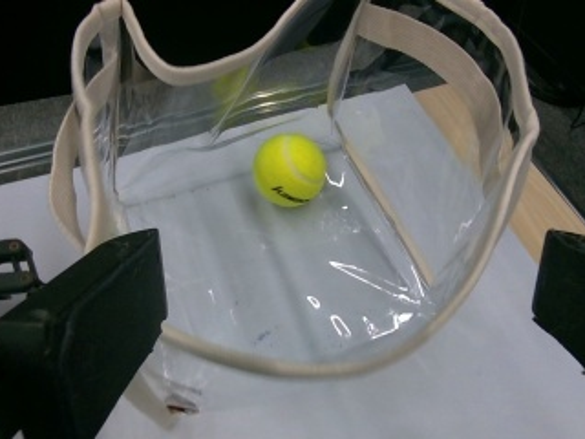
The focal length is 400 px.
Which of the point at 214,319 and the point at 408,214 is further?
the point at 408,214

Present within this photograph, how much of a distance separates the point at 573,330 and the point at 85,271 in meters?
0.10

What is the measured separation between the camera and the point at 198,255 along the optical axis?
1.212 ft

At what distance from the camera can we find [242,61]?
0.22m

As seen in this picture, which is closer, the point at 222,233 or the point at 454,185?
the point at 222,233

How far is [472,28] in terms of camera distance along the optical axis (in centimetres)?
25.6

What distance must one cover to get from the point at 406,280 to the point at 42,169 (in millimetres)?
1233

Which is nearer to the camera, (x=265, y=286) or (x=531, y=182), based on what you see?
(x=265, y=286)

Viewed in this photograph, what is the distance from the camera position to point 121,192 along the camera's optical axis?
1.288 feet

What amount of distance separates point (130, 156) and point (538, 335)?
41.9 centimetres

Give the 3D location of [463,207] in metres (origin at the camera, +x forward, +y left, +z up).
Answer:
(0.399, -0.176, 0.012)

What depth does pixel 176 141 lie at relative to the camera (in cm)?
41.3

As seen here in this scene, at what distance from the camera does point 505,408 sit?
30.2 centimetres

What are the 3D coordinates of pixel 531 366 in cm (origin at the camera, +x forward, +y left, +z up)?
(31.8, -19.9, -12.3)

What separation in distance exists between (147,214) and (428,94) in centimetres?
35.8

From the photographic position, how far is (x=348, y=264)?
36.6 centimetres

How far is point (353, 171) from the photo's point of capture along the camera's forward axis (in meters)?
0.42

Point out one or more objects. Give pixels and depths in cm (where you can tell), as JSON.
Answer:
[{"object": "clear bag", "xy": [313, 266]}, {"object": "ball", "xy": [289, 171], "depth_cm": 35.5}]
